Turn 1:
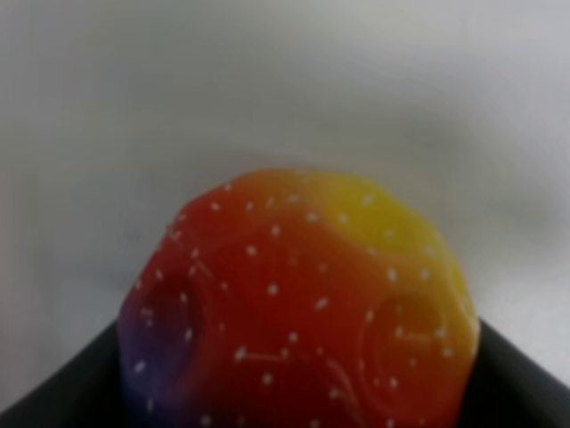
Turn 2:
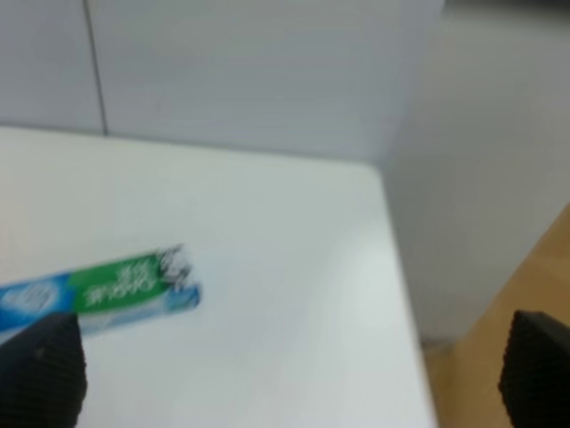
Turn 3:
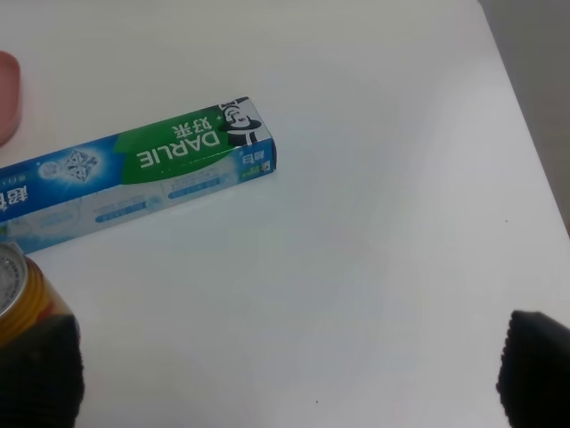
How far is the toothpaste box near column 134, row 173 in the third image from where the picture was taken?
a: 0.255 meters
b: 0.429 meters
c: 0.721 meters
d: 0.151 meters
b
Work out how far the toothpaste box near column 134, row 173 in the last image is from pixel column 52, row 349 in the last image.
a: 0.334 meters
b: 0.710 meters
a
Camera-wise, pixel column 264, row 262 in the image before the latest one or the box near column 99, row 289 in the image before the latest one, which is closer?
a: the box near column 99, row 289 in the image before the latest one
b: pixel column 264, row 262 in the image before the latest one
a
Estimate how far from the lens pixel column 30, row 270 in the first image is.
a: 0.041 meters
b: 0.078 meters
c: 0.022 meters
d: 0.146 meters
d
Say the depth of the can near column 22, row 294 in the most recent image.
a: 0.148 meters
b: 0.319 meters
b
